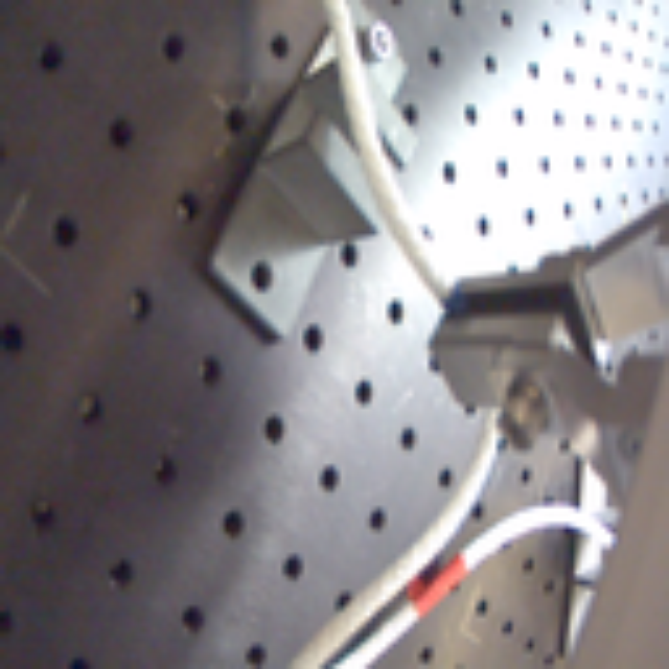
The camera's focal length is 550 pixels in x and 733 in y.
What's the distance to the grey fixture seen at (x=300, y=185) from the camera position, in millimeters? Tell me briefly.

Approximately 153 mm.

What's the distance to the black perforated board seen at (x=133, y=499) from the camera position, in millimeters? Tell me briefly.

Approximately 140 mm.

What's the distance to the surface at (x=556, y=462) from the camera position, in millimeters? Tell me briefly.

Approximately 258 mm.

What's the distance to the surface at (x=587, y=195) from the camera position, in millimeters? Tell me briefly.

Approximately 274 mm.

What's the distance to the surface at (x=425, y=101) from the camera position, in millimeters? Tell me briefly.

Approximately 200 mm.

